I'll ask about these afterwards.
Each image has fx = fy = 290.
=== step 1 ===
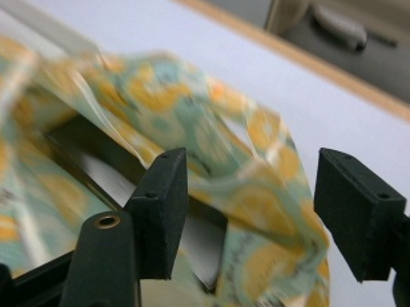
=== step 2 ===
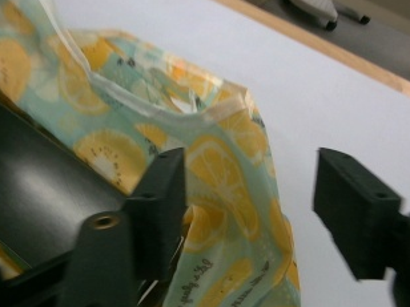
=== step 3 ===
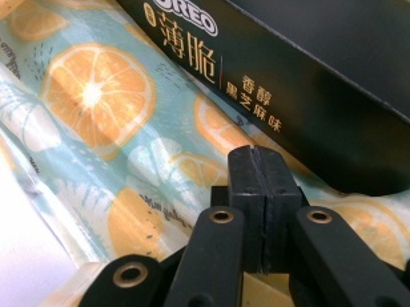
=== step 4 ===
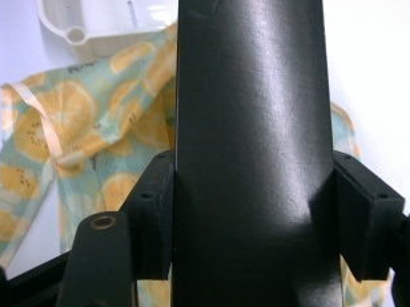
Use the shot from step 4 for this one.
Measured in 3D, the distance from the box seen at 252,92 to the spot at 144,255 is 5.7 centimeters.
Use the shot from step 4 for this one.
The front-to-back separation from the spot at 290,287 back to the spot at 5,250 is 13.3 centimeters.
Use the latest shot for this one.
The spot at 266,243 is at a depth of 8.3 centimeters.
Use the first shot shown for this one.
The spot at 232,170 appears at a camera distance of 20.6 centimeters.
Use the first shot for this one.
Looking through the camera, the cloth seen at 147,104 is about 23.2 centimeters away.
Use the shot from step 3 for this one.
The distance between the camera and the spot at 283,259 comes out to 7.6 centimeters.
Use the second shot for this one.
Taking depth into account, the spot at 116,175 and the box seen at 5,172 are 5.0 centimeters apart.
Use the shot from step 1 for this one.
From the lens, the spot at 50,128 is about 25.3 centimeters away.
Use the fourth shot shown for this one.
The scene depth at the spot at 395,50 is 32.9 centimeters.
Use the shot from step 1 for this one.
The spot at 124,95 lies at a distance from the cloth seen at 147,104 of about 2.1 centimeters.
